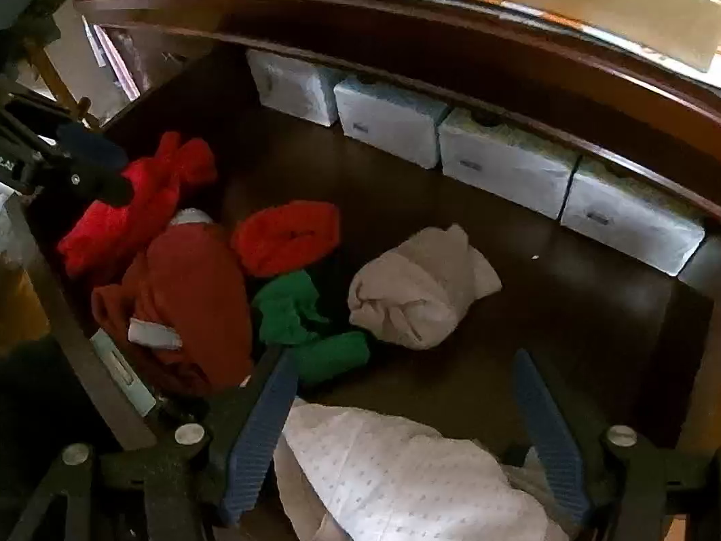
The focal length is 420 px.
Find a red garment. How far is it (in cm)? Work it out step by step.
Position in the image: (282, 238)
Endpoints: (235, 251), (339, 223)
Span in pixels = sqrt((339 - 235)^2 + (251 - 223)^2) = 108 px
Physical span: about 6.3 cm
Distance = focal length * physical span / span in pixels = 420 * 6.3 / 108 = 24.5 cm
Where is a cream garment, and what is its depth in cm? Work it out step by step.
Position in the image: (411, 297)
Endpoints: (387, 251), (450, 332)
Span in pixels = sqrt((450 - 387)^2 + (332 - 251)^2) = 103 px
Physical span: about 5.1 cm
Distance = focal length * physical span / span in pixels = 420 * 5.1 / 103 = 20.8 cm
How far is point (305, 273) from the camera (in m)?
0.229
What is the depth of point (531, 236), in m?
0.274
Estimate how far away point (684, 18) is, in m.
0.109
